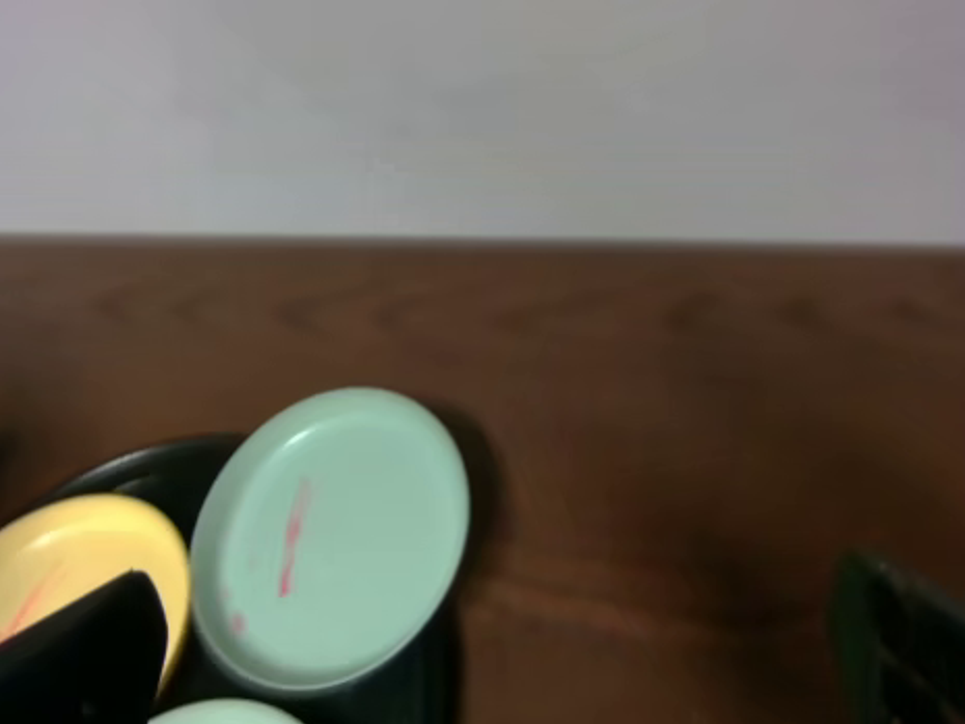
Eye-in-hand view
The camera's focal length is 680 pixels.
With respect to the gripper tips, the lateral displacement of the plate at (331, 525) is 0.094 m to the left.
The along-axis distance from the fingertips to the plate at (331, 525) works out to 0.276 m.
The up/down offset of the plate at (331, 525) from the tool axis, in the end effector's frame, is 0.197 m down.
